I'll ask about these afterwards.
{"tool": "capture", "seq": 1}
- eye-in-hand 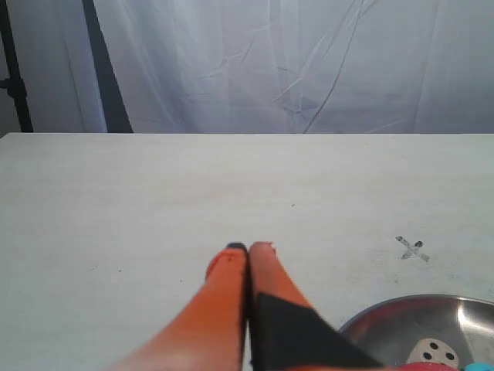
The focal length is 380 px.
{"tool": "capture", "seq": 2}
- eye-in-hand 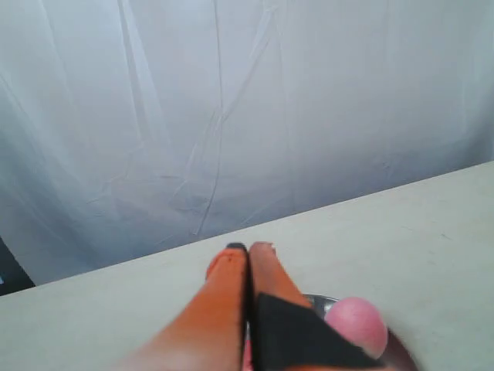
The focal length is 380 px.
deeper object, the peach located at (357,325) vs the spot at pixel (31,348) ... The spot at pixel (31,348).
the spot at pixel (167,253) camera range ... 72 cm.
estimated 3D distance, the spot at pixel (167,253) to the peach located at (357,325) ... 39 cm.
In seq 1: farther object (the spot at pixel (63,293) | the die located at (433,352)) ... The spot at pixel (63,293).
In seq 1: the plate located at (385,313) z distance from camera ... 33 cm.
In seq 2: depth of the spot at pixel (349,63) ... 84 cm.
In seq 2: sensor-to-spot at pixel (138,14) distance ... 68 cm.
